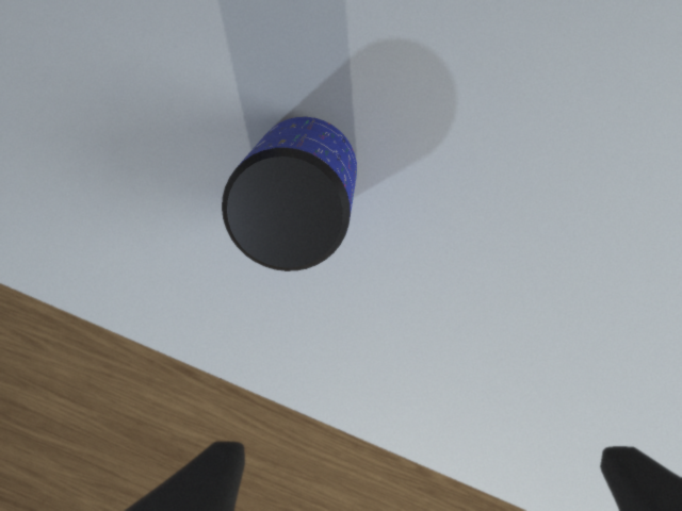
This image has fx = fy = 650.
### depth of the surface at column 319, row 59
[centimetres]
Approximately 44.2 centimetres.

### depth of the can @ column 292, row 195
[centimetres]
It's about 36.4 centimetres away.

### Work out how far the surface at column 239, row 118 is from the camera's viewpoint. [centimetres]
Roughly 46.0 centimetres.

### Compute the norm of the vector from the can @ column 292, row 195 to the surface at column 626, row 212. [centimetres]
That's roughly 25.4 centimetres.

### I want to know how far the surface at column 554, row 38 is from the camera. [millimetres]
Its depth is about 428 millimetres.

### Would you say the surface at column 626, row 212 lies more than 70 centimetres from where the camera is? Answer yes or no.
No.

